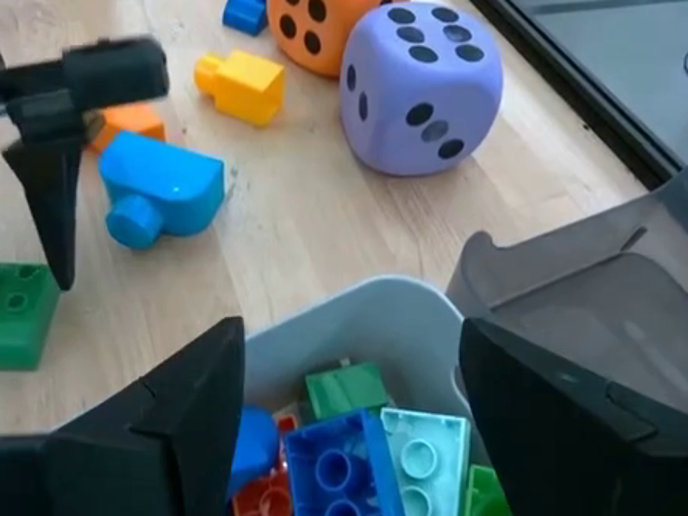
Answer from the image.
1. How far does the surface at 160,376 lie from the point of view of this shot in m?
0.074 m
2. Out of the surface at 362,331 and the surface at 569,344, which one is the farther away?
the surface at 569,344
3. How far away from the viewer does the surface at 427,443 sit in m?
0.177 m
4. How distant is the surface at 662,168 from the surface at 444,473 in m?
0.293 m
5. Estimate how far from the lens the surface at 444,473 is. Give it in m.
0.172 m
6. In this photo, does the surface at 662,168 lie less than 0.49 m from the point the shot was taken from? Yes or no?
yes
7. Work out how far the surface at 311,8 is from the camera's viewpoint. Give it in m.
0.337 m
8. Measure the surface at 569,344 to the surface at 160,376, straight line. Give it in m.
0.253 m
